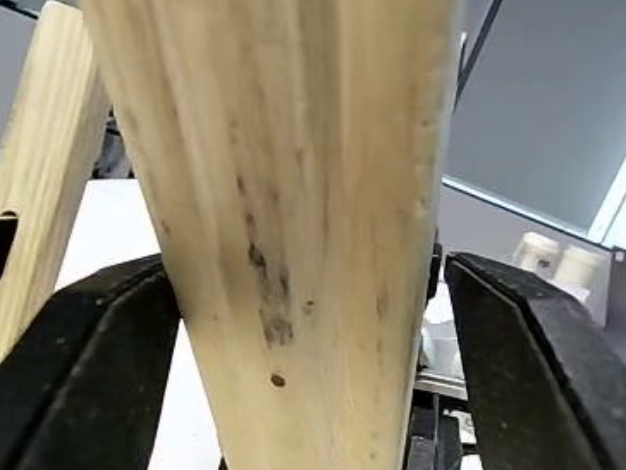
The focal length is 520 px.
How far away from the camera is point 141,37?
60mm

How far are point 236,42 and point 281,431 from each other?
0.237ft

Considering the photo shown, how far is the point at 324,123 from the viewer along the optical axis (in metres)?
0.06

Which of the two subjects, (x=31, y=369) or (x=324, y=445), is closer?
(x=31, y=369)

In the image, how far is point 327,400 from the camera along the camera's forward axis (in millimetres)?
91

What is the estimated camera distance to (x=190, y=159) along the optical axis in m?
0.07

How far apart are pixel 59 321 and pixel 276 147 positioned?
0.123ft

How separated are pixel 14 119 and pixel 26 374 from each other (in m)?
0.20

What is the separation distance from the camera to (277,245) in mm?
72

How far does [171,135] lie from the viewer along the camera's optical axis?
0.217 ft

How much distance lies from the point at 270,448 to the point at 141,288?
0.05 meters

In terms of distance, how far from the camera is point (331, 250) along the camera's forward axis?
0.07m

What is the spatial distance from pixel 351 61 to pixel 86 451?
0.06m

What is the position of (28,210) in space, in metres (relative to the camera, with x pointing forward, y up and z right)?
(0.224, 0.010, -0.119)

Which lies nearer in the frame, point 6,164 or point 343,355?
point 343,355

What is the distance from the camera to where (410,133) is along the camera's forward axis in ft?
0.20

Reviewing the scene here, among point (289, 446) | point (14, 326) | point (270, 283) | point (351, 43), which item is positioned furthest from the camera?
point (14, 326)

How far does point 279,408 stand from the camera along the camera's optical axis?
96 millimetres

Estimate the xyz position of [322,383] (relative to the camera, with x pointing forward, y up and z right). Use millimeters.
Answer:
(88, -25, 2)

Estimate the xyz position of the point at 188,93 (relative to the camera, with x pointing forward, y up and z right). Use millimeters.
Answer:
(63, 17, -15)

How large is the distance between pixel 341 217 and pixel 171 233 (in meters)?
0.03

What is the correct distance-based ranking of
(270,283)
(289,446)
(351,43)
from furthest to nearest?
(289,446) > (270,283) > (351,43)

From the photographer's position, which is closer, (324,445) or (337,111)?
(337,111)
